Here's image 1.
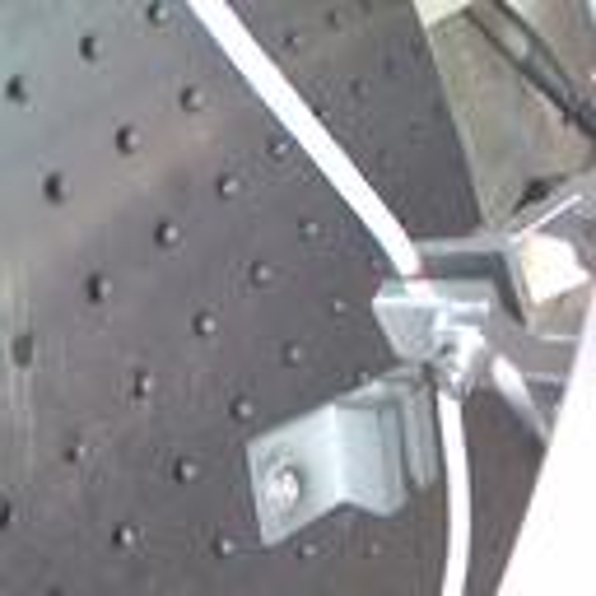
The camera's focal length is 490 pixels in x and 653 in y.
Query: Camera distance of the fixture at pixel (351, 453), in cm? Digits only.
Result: 17.0
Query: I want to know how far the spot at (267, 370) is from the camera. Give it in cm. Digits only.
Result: 16.4
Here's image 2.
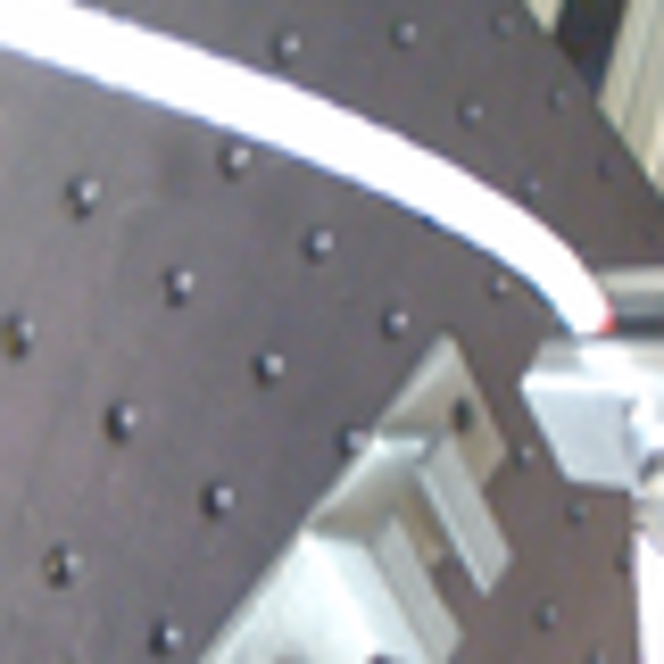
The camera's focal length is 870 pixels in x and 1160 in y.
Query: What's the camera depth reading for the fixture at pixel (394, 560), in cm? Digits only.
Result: 17.1
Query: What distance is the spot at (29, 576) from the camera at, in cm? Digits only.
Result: 15.9
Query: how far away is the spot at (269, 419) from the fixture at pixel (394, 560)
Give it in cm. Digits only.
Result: 3.7
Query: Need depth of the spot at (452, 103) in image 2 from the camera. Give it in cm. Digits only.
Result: 22.2
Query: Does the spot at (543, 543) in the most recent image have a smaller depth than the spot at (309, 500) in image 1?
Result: no
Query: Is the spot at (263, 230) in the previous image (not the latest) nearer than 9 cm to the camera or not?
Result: no
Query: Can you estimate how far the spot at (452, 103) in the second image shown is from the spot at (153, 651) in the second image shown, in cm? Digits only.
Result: 12.6
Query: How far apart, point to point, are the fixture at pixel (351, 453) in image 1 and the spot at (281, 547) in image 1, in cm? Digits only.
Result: 3.5
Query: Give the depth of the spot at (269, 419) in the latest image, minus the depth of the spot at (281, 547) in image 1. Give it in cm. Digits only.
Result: 2.5
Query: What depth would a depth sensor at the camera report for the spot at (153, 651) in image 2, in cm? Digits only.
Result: 17.3
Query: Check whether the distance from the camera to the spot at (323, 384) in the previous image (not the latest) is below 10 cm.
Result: no
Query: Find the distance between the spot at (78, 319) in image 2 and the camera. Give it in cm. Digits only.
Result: 16.8
